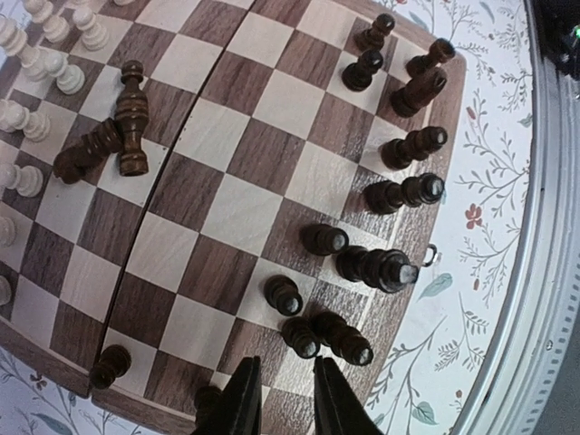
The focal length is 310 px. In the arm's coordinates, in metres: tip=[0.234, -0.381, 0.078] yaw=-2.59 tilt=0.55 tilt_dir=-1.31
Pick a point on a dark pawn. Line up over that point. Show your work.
Dark pawn: pixel (113, 364)
Where the gripper would land: (271, 328)
Offset right in the picture: about -0.075 m
Offset up in the picture: about -0.015 m
Picture right, in the arm's axes = (cos(yaw), sin(yaw)) = (cos(-2.59), sin(-2.59)) = (-0.852, -0.524)
Picture up, in the arm's axes = (-sin(yaw), cos(yaw)) = (0.524, -0.852)
Move = offset right * picture right + offset up * picture up = -0.075 * (-0.852, -0.524) + (-0.015) * (0.524, -0.852) = (0.056, 0.052) m
Target = tip + move = (0.234, -0.381) + (0.056, 0.052) = (0.290, -0.329) m
Distance to move = sqrt(0.056^2 + 0.052^2) = 0.076 m
Lined up already (within 0.02 m)? 0.076 >= 0.02, so no
